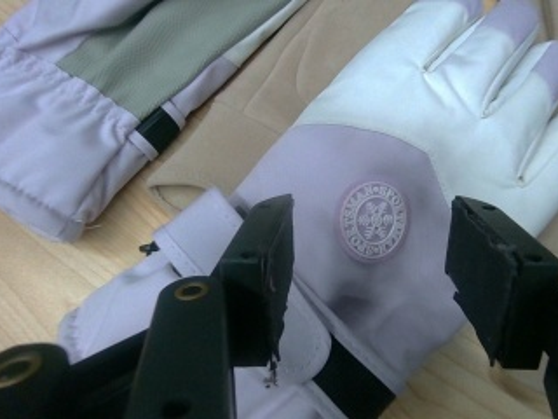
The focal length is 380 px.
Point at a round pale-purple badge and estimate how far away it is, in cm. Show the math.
Location: (374, 215)
Endpoints: (373, 182), (373, 261)
Size in the image = 261 - 182 = 79 px
True size ≈ 2.8 cm
Distance from the camera = focal length × true size / size in the image = 380 × 2.8 / 79 = 13.5 cm
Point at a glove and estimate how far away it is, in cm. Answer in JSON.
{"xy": [91, 74], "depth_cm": 17.5}
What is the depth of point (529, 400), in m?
0.149
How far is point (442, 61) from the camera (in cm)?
15.6
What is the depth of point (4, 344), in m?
0.160
